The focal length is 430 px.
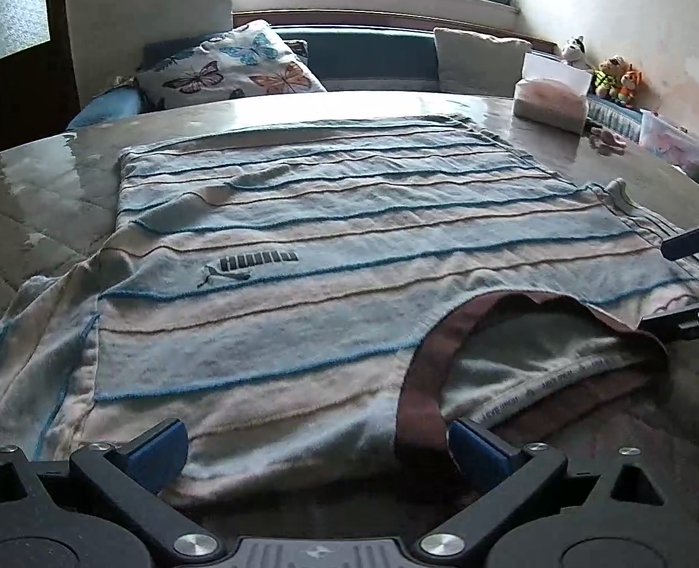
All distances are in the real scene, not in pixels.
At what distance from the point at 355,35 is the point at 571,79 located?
1469mm

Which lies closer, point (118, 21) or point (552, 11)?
point (118, 21)

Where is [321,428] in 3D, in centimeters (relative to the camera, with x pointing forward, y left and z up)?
(15.5, 1.0, -5.5)

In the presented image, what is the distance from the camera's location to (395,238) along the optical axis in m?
0.280

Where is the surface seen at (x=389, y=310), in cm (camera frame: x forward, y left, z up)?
(21.7, -2.1, -1.3)

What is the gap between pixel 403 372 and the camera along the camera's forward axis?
0.181 metres

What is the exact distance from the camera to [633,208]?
0.356m

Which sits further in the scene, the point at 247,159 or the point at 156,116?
the point at 156,116

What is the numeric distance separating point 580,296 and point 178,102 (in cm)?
151.5

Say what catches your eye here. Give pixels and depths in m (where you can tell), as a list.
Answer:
- brown collar (422,383): 0.175 m
- table (4,218): 0.308 m
- tissue pack (553,98): 0.585 m
- door (4,24)
- butterfly cushion (231,70): 1.422 m

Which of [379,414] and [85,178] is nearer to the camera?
[379,414]

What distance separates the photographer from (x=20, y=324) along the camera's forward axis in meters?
0.184

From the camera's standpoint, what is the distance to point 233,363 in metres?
0.181

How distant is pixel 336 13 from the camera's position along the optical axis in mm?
2057

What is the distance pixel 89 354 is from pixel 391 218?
217 mm

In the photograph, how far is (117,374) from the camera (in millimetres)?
169

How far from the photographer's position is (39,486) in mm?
62

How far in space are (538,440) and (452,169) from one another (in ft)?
0.973
